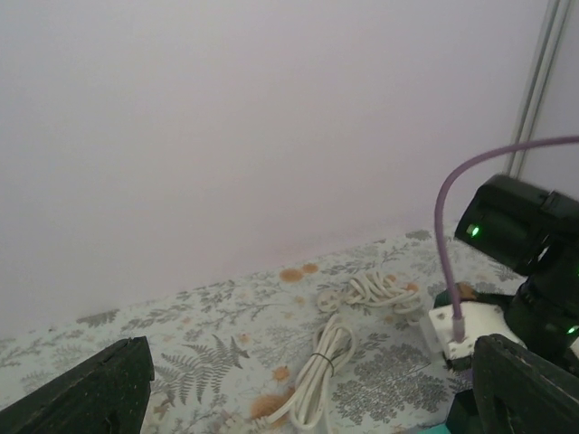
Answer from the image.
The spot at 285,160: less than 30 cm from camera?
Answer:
No.
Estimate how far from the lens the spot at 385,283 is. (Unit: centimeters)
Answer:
61.8
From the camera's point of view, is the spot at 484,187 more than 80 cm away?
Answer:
No.
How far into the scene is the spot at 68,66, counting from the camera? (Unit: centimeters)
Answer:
44.5
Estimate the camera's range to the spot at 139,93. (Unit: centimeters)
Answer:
48.7
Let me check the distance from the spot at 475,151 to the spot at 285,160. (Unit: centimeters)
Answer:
42.9
